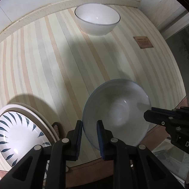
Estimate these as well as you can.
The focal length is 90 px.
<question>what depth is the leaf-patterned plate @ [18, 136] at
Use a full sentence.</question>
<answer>The camera is separated from the leaf-patterned plate @ [18, 136] by 15.2 centimetres.</answer>
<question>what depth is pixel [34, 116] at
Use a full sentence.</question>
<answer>The camera is separated from pixel [34, 116] by 13.9 centimetres.</answer>
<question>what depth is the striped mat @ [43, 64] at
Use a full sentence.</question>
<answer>The camera is separated from the striped mat @ [43, 64] by 18.7 centimetres.</answer>
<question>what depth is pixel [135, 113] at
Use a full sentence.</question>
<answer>The camera is separated from pixel [135, 113] by 15.5 centimetres.</answer>
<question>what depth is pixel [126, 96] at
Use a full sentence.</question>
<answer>The camera is separated from pixel [126, 96] by 15.8 centimetres.</answer>
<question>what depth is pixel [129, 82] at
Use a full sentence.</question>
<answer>The camera is separated from pixel [129, 82] by 13.8 centimetres.</answer>
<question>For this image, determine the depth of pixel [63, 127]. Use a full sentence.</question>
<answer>From where the picture was taken, pixel [63, 127] is about 18.4 centimetres away.</answer>
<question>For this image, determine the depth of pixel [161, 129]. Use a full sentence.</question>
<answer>From the viewpoint of this photo, pixel [161, 129] is 22.1 centimetres away.</answer>
